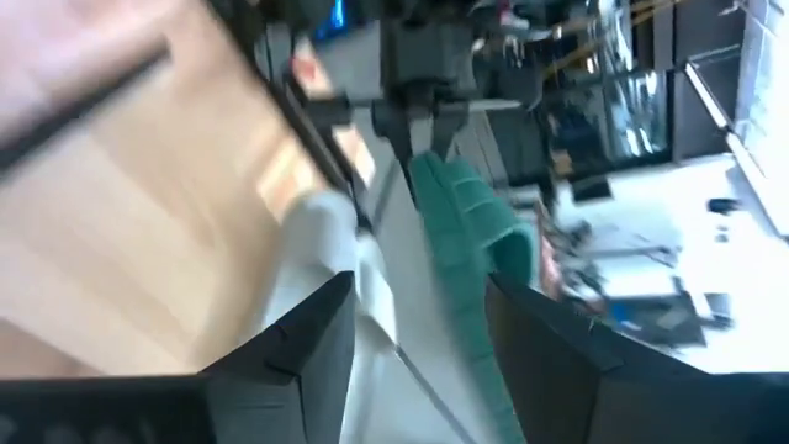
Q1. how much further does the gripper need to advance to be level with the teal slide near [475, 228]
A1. 112 millimetres along the approach axis.

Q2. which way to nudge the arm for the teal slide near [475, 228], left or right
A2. Going by the photo, right.

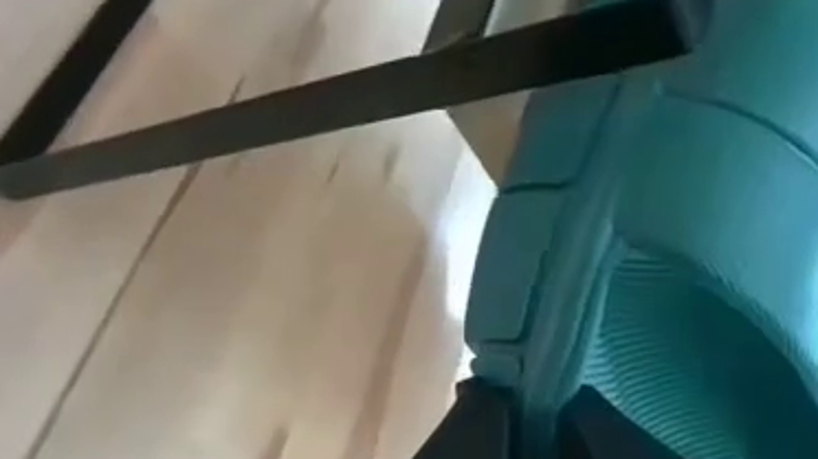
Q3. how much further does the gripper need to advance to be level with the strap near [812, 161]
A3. 13 millimetres along the approach axis.

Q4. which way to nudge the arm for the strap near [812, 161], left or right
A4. Going by the photo, right.

